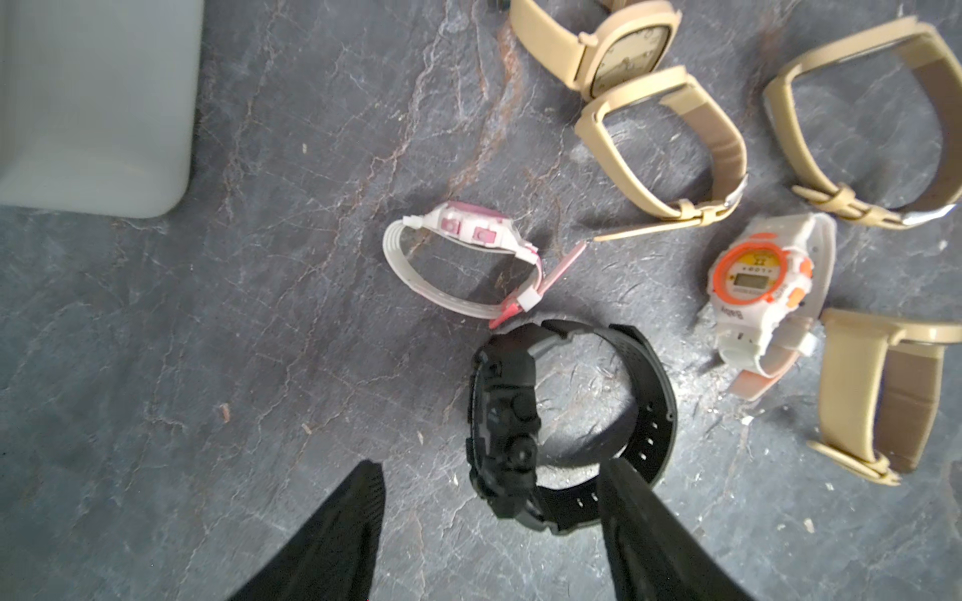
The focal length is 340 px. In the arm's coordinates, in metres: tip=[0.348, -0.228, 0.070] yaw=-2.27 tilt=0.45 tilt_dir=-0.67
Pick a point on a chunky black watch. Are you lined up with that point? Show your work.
Chunky black watch: pixel (502, 411)
Spot straight below the gripper: (486, 463)
Gap right in the image ≈ 0.005 m
Gap up in the image ≈ 0.016 m
Image right, in the arm's axes = (cos(yaw), sin(yaw)) = (cos(-2.27), sin(-2.27)) = (-0.644, -0.765)
Image up, in the arm's axes = (-sin(yaw), cos(yaw)) = (0.765, -0.644)
Move = gap right · image right + gap up · image up = 0.005 · (-0.644, -0.765) + 0.016 · (0.765, -0.644) = (0.009, -0.014) m
Target = tip + move = (0.348, -0.228) + (0.009, -0.014) = (0.357, -0.242) m
Distance to move = √(0.009² + (-0.014)²) = 0.017 m
Lined up (within 0.02 m)? 0.017 < 0.02, so yes
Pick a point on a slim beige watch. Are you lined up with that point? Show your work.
Slim beige watch: pixel (870, 357)
Spot straight below the gripper: (486, 463)
Gap right in the image ≈ 0.137 m
Gap up in the image ≈ 0.026 m
Image right, in the arm's axes = (cos(yaw), sin(yaw)) = (cos(-2.27), sin(-2.27)) = (-0.644, -0.765)
Image up, in the arm's axes = (-sin(yaw), cos(yaw)) = (0.765, -0.644)
Move = gap right · image right + gap up · image up = 0.137 · (-0.644, -0.765) + 0.026 · (0.765, -0.644) = (-0.068, -0.122) m
Target = tip + move = (0.348, -0.228) + (-0.068, -0.122) = (0.280, -0.350) m
Distance to move = √((-0.068)² + (-0.122)²) = 0.140 m
Lined up (within 0.02 m)? 0.140 ≥ 0.02, so no
